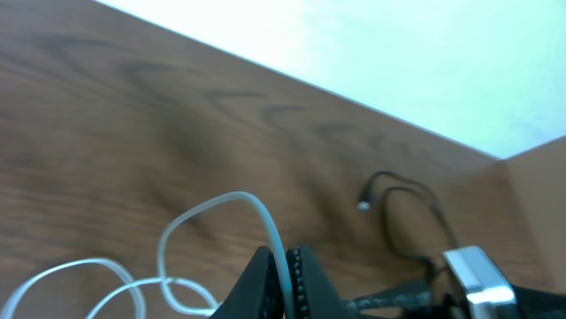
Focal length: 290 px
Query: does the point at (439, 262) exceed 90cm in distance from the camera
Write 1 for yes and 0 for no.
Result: 0
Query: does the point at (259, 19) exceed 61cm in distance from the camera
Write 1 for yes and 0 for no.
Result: 0
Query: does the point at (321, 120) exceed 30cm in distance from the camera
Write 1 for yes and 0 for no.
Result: 1
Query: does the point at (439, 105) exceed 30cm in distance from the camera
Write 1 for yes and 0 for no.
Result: 1
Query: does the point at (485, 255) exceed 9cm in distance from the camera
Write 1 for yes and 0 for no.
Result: 1
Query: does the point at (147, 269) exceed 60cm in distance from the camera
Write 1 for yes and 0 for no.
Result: 0
